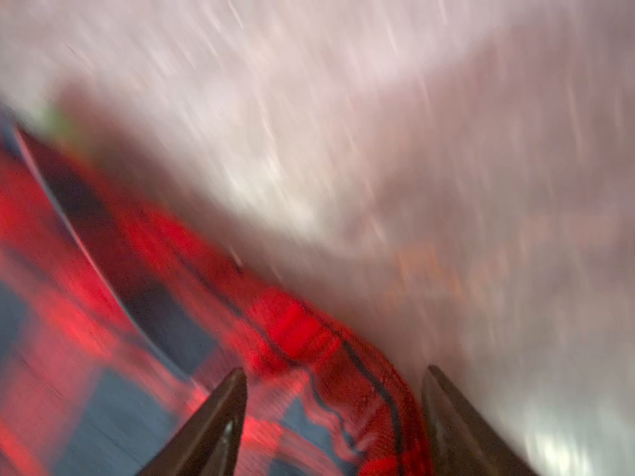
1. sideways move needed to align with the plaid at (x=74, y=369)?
About 0.147 m left.
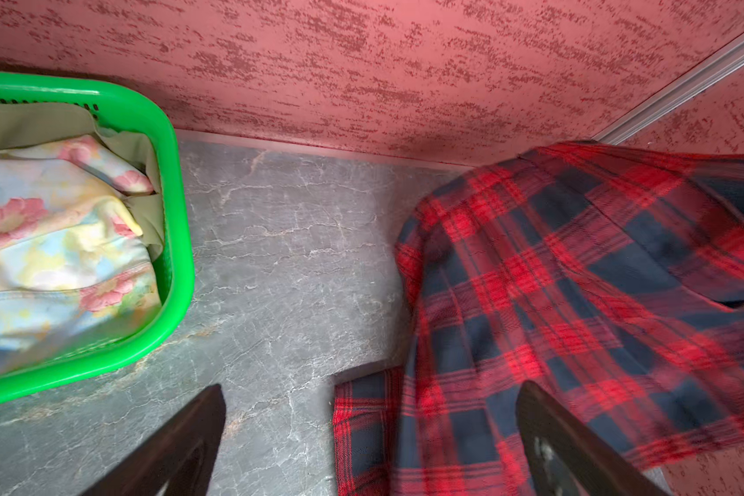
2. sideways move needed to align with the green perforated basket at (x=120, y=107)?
About 0.257 m left.
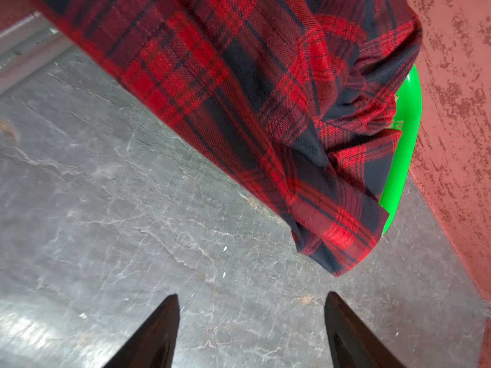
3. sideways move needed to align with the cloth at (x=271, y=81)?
About 0.016 m right.
